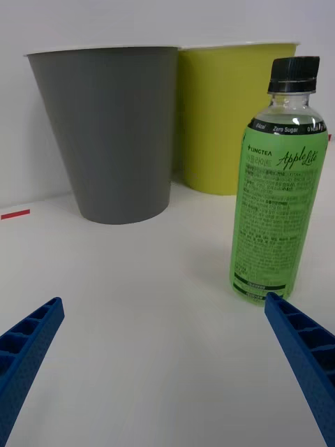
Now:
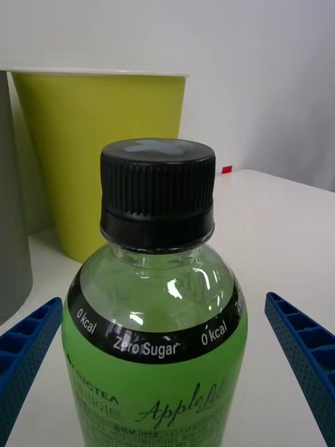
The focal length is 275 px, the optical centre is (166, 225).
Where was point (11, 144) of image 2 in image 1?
[174, 96]
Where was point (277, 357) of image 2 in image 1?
out of view
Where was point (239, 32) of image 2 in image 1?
out of view
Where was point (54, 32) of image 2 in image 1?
[193, 21]
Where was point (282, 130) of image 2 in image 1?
out of view
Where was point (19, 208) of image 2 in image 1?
[172, 141]
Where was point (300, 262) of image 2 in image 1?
out of view
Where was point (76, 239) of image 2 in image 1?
[200, 172]
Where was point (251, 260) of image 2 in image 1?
out of view
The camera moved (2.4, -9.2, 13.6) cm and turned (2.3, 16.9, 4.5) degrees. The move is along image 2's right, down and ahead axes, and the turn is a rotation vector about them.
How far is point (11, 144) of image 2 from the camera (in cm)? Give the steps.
Match in image 1: (174, 96)
Lens distortion: small
With the camera's turn undone = (174, 96) rotated by (-2.3, -16.9, -4.5) degrees = (82, 107)
Disparity in x = 82 - 11 = 71 px
Pixels from centre = 82 - 166 = -84 px
Depth = (focal length · move right - pixels from centre · move ahead) / disparity = (275 · 2.4 - (-84) · 13.6) / 71 = (660 - (-1142.4)) / 71 = 1802.4 / 71 = 25.4 cm
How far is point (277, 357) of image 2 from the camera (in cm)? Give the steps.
Match in image 1: out of view, so can't triangulate
Estimated depth ≈ 25.2 cm
